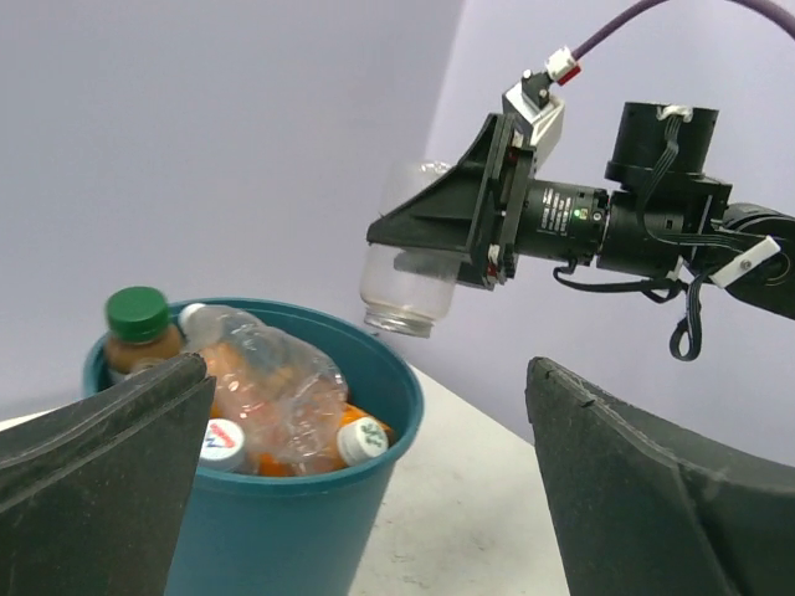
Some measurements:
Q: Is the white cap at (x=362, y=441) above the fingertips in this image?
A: No
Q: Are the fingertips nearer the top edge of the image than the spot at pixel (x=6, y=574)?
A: Yes
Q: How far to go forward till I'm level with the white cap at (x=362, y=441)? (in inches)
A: 2.6 inches
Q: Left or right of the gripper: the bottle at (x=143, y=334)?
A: Left
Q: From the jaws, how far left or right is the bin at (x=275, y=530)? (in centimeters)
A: 5.9 centimeters to the left
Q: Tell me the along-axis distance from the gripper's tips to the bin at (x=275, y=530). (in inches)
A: 0.6 inches
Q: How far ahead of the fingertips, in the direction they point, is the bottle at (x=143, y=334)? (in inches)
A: 4.9 inches
